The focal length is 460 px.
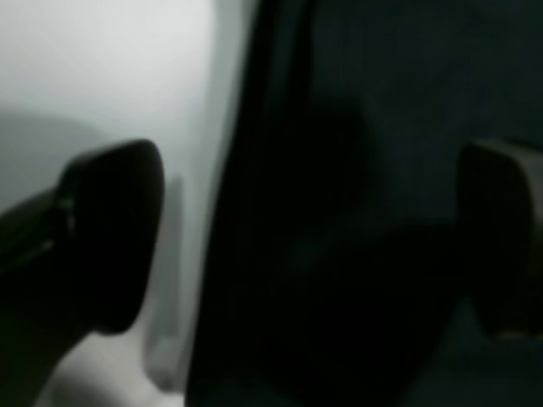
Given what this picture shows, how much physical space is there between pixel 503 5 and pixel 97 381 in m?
0.192

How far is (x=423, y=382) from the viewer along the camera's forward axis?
0.158 m

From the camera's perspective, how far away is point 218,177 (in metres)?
0.154

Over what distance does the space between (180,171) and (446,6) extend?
4.29 inches

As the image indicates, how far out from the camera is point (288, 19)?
0.148 m

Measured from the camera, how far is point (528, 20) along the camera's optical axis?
14.8cm

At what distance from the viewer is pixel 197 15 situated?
0.152 metres

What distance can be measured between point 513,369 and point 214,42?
0.154 m

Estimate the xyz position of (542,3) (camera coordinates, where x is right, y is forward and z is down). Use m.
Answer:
(0.098, 0.152, -0.072)

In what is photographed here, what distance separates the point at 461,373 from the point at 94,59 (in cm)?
16.3

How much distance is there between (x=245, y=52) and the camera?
0.497 feet

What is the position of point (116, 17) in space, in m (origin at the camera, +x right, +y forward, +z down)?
(-0.050, 0.151, -0.061)

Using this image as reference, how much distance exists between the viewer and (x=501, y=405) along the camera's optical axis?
16.0cm

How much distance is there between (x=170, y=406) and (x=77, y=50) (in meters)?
0.122

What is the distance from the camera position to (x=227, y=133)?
153 mm

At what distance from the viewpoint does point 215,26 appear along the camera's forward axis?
15.2 cm

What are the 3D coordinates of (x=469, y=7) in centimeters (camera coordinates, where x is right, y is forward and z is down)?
(7.1, 15.2, -7.0)

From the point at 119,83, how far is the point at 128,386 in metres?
0.101
